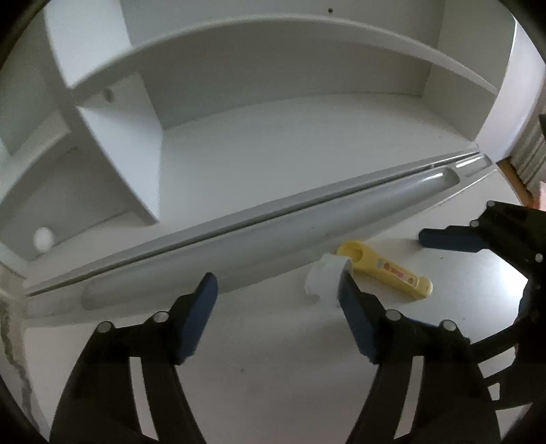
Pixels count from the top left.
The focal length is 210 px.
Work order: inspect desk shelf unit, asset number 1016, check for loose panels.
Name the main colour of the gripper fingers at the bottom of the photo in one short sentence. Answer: The gripper fingers are black.
How far does the camera sit from pixel (260, 126)? Answer: 8.4 inches
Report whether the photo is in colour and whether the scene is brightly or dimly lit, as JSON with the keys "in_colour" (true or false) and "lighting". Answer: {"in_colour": true, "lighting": "bright"}
From this vantage point, how far off is pixel (343, 360)? Answer: 4.0 inches
How far are pixel (287, 380) and the white desk @ (273, 359) from each other? Answer: 0.6 inches
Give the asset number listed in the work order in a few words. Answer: Asset number 1016
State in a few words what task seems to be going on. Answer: Handling small objects on a desk
Identify the one closer to the camera: the long pale grey grooved ledge @ (273, 236) or the white desk @ (273, 359). Answer: the white desk
